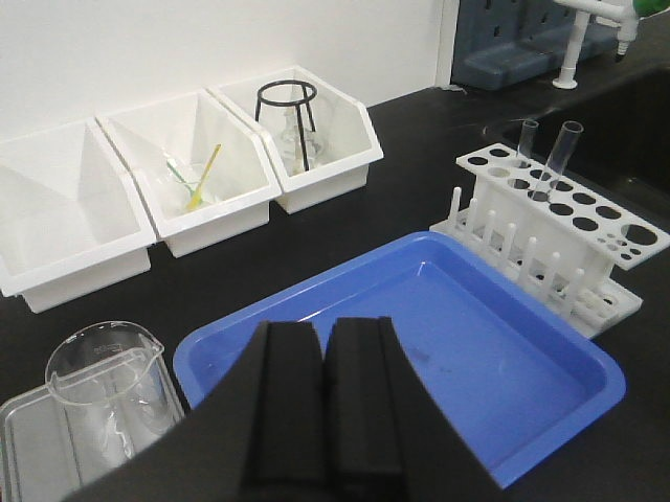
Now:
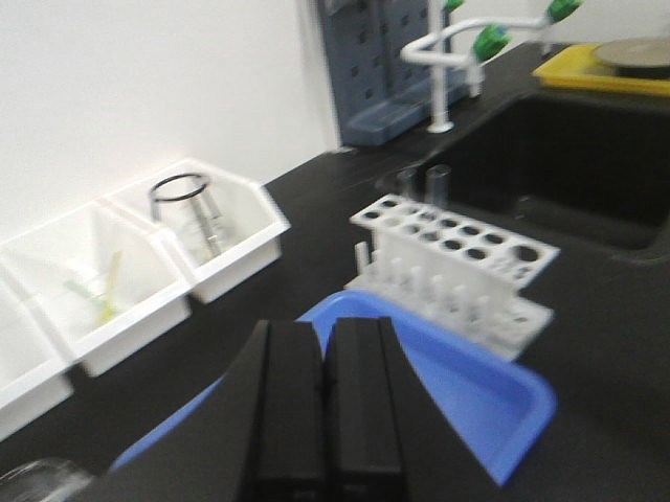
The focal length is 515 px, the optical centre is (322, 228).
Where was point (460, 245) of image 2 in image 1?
[568, 211]
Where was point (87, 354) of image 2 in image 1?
[172, 235]
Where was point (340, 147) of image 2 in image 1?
[450, 85]
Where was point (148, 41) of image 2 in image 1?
out of view
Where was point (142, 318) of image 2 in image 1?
[230, 213]
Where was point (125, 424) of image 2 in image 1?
[199, 305]
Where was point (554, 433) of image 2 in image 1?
[619, 421]
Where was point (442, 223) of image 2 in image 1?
[555, 184]
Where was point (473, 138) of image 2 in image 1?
[599, 102]
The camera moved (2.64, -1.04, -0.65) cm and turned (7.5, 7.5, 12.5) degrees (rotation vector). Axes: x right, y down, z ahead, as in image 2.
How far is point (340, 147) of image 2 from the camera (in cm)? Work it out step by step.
Match in image 1: (450, 85)
Lens distortion: small
Without the rotation = (450, 85) rotated by (-7.5, -7.5, -12.5) degrees = (353, 141)
Disparity in x = 353 - 340 = 13 px
Pixels from centre = 353 - 322 = 31 px
Depth = (focal length · move right - pixels from centre · move ahead) / disparity = (515 · 2.64 - 31 · (-0.65)) / 13 = (1359.6 - (-20.15)) / 13 = 1379.75 / 13 = 106.1 cm
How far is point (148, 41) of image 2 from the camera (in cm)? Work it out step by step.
Match in image 1: out of view, so can't triangulate
Estimated depth ≈ 75.0 cm
